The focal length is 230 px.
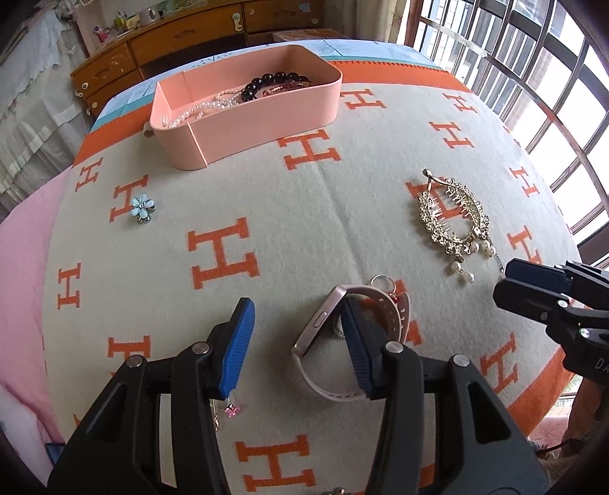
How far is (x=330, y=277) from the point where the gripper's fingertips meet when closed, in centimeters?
2.6

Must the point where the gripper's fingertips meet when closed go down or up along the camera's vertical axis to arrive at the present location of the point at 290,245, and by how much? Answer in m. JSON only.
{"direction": "up", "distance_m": 0.030}

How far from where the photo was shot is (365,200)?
0.546 ft

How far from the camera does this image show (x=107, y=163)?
0.660 ft

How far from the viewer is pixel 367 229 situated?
15.6 cm

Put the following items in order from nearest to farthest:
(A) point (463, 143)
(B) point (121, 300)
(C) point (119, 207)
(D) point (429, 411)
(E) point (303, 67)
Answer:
(D) point (429, 411) → (B) point (121, 300) → (C) point (119, 207) → (A) point (463, 143) → (E) point (303, 67)

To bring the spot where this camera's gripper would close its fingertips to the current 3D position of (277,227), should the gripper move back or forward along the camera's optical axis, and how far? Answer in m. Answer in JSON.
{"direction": "forward", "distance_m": 0.028}

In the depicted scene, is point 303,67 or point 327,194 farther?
point 303,67

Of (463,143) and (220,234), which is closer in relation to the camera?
(220,234)

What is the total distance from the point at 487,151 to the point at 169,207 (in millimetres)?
343

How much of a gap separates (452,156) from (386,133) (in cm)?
7.5

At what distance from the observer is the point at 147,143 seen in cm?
20.8

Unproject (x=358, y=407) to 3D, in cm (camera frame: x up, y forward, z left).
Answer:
(-10.0, 10.8, -3.5)

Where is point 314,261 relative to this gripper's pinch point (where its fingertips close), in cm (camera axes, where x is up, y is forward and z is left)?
(2.0, 1.7, -1.0)

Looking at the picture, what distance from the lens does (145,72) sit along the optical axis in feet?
2.247

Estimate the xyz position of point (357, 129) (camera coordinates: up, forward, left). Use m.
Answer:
(0.104, 0.202, -0.057)

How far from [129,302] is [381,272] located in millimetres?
182

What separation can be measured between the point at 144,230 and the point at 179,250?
4.3 centimetres

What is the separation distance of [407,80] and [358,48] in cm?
13.8

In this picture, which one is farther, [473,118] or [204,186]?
[473,118]

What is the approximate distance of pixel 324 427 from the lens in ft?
0.340

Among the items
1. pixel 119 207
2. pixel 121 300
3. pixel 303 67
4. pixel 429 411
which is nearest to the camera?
pixel 429 411

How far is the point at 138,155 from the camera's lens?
0.657ft

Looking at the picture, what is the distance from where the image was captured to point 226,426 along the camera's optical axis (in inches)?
4.06

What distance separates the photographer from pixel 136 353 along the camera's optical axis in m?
0.120

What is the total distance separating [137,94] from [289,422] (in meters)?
0.486

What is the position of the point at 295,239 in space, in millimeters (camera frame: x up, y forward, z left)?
(-1, 154, 2)
